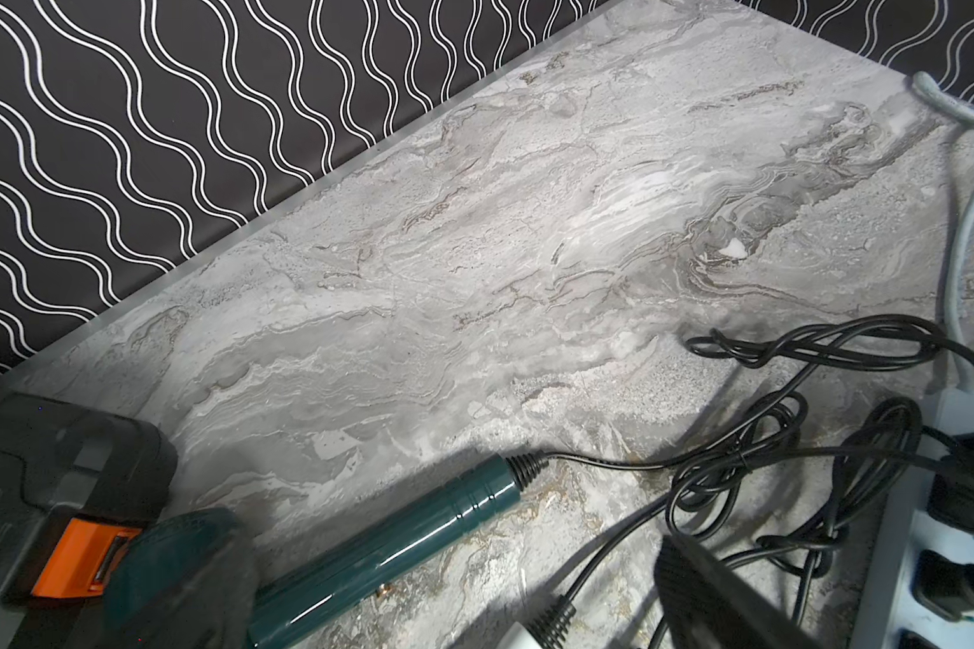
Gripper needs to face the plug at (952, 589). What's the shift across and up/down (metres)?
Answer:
0.245 metres to the right / 0.121 metres down
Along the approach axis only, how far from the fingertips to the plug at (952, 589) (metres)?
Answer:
0.070 metres
